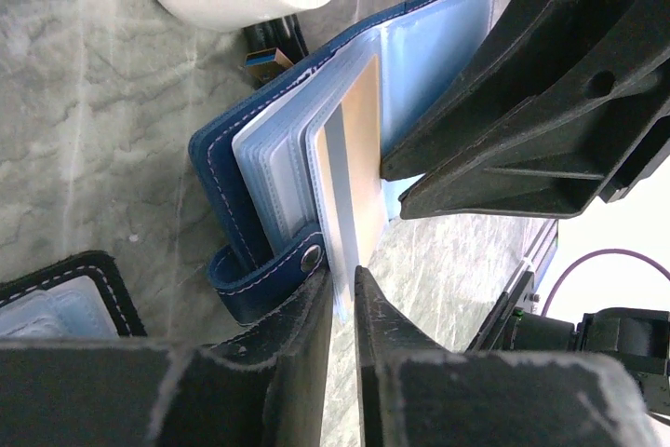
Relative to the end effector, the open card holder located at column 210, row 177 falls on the left.
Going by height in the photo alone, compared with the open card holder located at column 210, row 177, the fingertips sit lower.
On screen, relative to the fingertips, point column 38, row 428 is lower.
